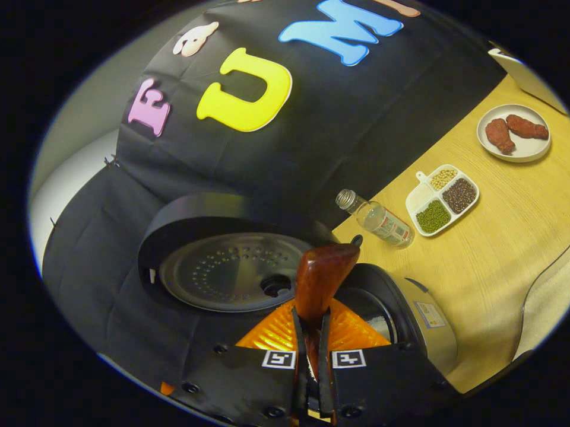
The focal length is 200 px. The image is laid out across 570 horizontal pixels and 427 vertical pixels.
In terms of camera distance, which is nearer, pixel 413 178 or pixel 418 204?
pixel 418 204

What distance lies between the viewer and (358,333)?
0.258 feet

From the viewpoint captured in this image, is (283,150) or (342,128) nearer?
(342,128)

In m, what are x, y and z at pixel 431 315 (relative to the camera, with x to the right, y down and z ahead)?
(0.168, 0.140, 0.146)

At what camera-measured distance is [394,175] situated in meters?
0.583

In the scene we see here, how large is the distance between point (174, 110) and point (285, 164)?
59.2 centimetres

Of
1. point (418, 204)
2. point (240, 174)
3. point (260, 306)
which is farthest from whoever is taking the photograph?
point (240, 174)

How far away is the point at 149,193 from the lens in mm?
859

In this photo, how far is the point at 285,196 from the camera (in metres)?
0.714

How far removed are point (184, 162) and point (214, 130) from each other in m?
0.233

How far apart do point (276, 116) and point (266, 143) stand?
11.2cm

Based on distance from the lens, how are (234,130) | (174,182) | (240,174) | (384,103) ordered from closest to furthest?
(384,103) < (234,130) < (240,174) < (174,182)

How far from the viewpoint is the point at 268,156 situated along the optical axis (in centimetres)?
63.6

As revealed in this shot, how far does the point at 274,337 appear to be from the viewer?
0.081m

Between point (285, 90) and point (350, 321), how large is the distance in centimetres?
65.1

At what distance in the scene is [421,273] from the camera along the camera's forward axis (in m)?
0.287

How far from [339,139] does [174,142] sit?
27.38 inches

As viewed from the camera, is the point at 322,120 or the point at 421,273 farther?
the point at 322,120

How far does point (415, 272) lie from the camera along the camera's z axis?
0.302 meters

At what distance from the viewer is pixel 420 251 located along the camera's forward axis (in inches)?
12.71

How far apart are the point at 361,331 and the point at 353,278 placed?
0.158 m

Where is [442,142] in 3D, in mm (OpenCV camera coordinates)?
(468, -256, 400)

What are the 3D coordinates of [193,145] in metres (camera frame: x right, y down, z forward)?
(-0.393, -0.319, 0.688)
